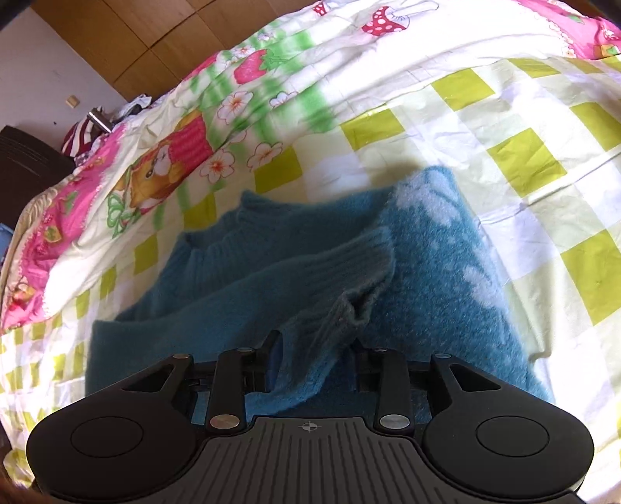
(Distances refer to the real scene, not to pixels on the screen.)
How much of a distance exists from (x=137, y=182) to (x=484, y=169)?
48.9 centimetres

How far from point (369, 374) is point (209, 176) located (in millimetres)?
326

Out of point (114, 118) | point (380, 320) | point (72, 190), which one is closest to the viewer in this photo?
point (380, 320)

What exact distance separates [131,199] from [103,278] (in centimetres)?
14.4

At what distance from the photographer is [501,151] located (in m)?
0.19

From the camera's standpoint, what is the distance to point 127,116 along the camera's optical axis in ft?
3.67

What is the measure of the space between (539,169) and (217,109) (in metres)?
0.42

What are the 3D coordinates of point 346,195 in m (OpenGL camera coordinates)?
(0.029, 0.061, -0.241)

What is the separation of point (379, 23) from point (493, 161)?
294 millimetres

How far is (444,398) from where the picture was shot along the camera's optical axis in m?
0.07

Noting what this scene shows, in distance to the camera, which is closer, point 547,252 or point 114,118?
point 547,252

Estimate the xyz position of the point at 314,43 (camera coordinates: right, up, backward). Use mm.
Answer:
(7, 412, -416)

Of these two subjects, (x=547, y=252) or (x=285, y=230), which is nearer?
(x=547, y=252)

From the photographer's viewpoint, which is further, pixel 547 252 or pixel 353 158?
pixel 353 158

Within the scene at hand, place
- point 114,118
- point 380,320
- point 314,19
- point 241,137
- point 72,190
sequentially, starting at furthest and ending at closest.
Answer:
point 114,118
point 72,190
point 314,19
point 241,137
point 380,320

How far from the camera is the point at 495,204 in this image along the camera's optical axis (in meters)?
0.18

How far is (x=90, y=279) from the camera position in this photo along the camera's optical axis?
0.42 m

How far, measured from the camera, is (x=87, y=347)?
349 mm

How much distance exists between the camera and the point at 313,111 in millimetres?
304

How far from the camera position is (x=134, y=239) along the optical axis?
1.252 feet

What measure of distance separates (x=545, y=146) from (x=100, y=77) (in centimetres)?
241.6

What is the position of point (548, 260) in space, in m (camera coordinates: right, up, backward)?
(0.158, 0.005, -0.147)

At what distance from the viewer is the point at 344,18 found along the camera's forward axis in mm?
421
